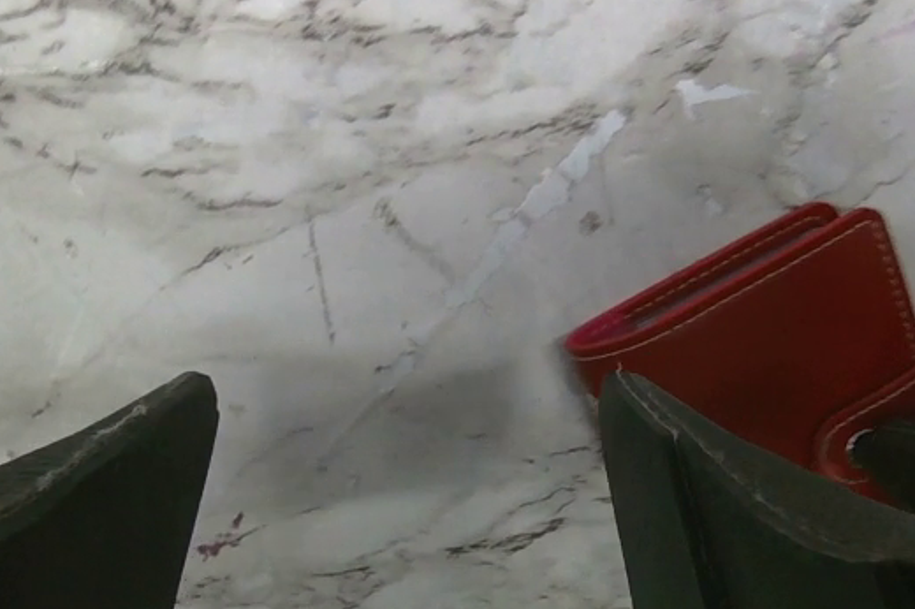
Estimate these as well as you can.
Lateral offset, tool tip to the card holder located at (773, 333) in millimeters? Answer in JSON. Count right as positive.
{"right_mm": 81}
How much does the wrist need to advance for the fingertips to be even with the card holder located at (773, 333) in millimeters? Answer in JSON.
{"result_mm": 21}
